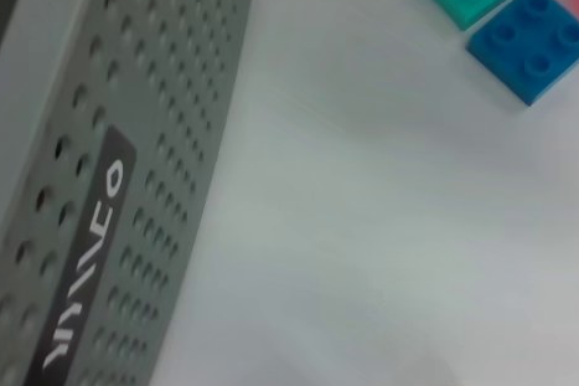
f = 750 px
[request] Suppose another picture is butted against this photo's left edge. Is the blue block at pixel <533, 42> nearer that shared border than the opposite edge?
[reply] no
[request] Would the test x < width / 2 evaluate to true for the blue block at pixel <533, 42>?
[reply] no
